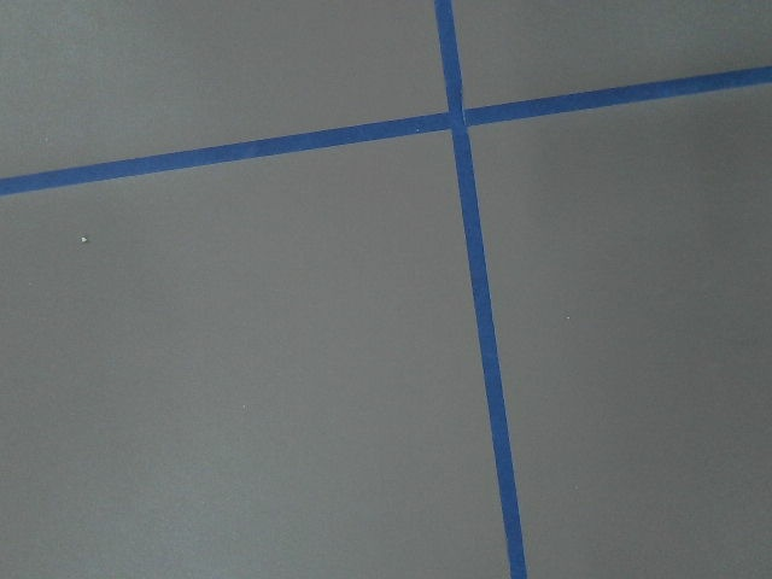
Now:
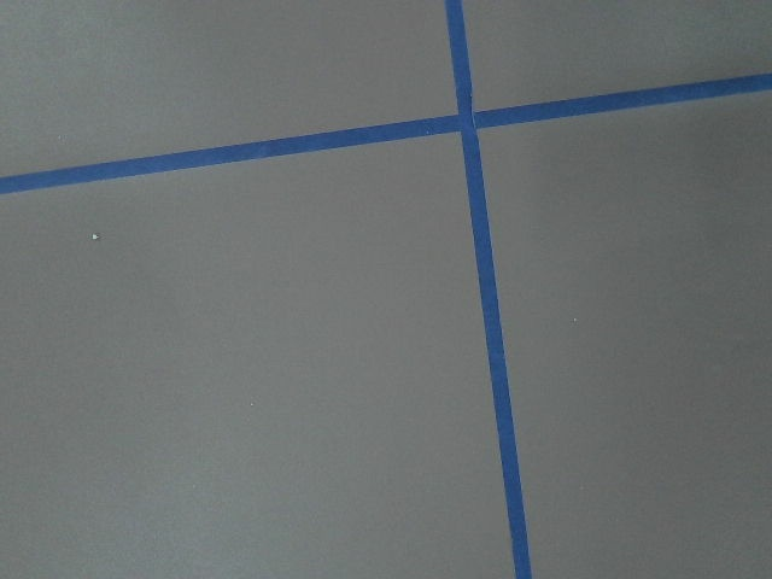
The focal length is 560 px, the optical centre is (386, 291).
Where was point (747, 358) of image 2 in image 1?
[742, 355]
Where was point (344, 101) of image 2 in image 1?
[333, 100]
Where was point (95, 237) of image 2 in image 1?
[85, 239]
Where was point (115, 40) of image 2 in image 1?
[102, 41]
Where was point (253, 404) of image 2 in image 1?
[246, 406]
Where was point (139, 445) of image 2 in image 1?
[131, 448]
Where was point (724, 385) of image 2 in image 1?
[719, 382]
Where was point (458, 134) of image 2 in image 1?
[449, 132]
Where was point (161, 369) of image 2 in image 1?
[152, 372]
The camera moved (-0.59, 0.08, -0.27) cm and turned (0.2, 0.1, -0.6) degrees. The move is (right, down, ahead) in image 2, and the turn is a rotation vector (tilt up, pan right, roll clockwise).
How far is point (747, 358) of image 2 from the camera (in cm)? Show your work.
Match in image 1: (742, 355)
Lens distortion: small
Without the rotation = (742, 355) rotated by (-0.2, -0.1, 0.6) degrees = (740, 361)
Disparity in x = 740 − 747 = -7 px, too small to triangulate
Depth by eye ≈ 33.9 cm
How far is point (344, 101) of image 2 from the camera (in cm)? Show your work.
Match in image 1: (333, 100)
Lens distortion: small
Without the rotation = (333, 100) rotated by (-0.2, -0.1, 0.6) degrees = (334, 102)
Disparity in x = 334 − 344 = -10 px
Pixels from centre = 334 − 386 = -52 px
Depth = (focal length × move right − pixels from centre × move ahead) / disparity = (560 × (-0.59) − (-52) × (-0.27)) / (-10) = (-330.4 − 14.04) / (-10) = -344.44 / (-10) = 34.4 cm
